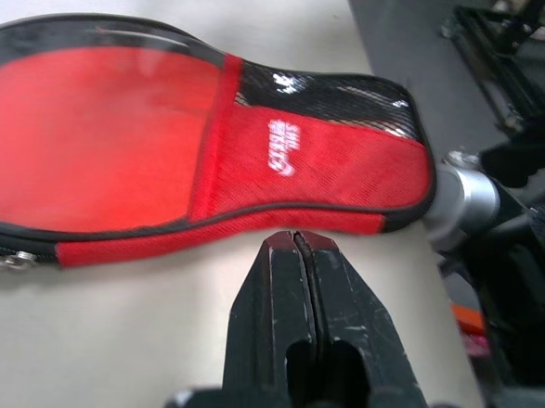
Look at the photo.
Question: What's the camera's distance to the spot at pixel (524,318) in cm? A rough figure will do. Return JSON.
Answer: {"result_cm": 27}

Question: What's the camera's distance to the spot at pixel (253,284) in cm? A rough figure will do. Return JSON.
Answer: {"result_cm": 7}

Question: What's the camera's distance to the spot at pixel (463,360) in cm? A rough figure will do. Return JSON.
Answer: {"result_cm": 16}

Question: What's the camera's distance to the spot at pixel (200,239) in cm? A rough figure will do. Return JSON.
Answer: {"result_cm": 16}

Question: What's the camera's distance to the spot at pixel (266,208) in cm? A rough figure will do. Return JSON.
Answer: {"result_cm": 17}

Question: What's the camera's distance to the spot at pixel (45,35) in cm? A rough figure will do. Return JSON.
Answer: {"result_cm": 22}

